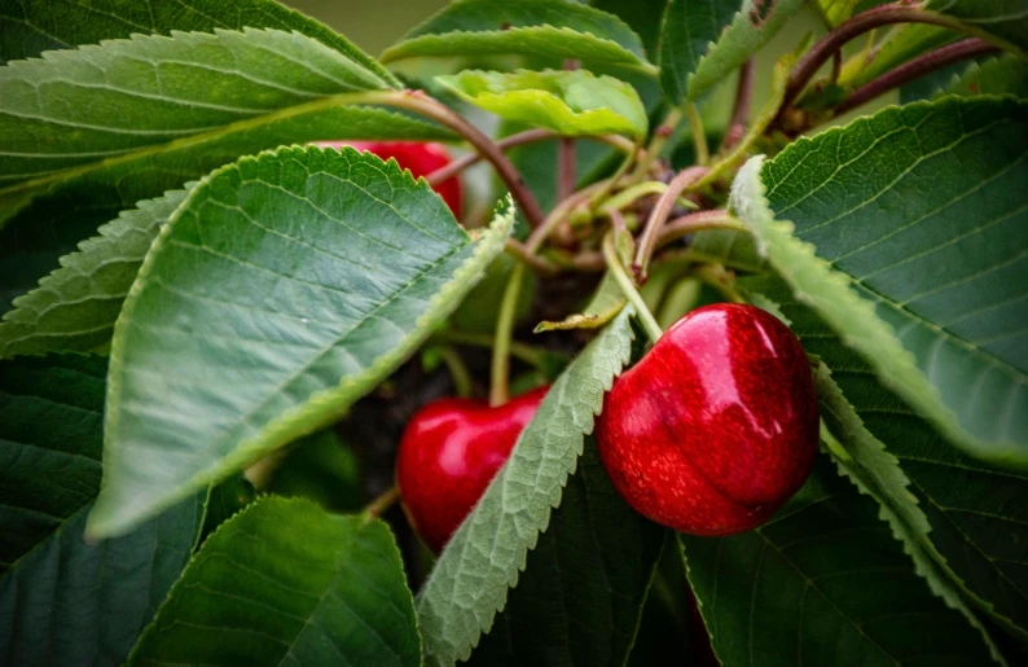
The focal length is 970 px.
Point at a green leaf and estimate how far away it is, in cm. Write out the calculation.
Location: (272, 315)
Edges: (89, 517), (424, 183)
Apparent span = √((424 - 89)² + (517 - 183)²) = 473 px
Real span ≈ 4.6 cm
Distance = focal length × real span / apparent span = 970 × 4.6 / 473 = 9.4 cm
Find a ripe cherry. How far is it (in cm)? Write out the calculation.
Location: (714, 422)
Edges: (651, 518), (778, 321)
Apparent span = √((778 - 651)² + (518 - 321)²) = 234 px
Real span ≈ 2.5 cm
Distance = focal length × real span / apparent span = 970 × 2.5 / 234 = 10.4 cm
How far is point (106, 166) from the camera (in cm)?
12.6
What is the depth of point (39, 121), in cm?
11.5
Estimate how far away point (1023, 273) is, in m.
0.10
